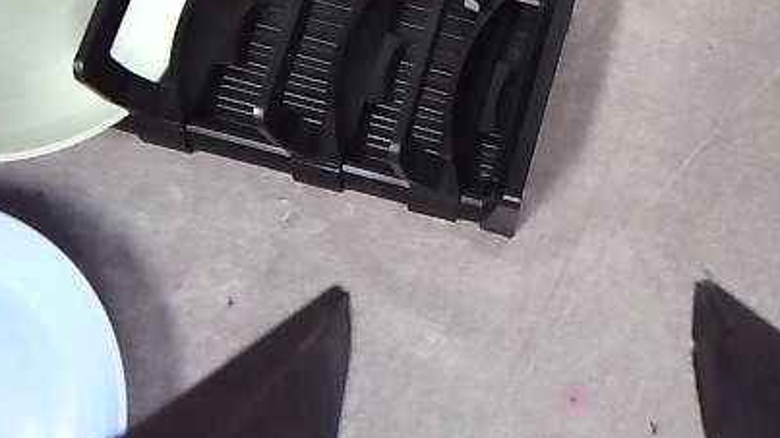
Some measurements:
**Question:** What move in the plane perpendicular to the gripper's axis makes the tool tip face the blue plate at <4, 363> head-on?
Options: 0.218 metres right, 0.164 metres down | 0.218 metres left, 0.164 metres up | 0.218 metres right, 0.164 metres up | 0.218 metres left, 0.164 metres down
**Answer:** 0.218 metres left, 0.164 metres down

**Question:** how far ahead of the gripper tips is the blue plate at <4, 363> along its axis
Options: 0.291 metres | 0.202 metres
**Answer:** 0.202 metres

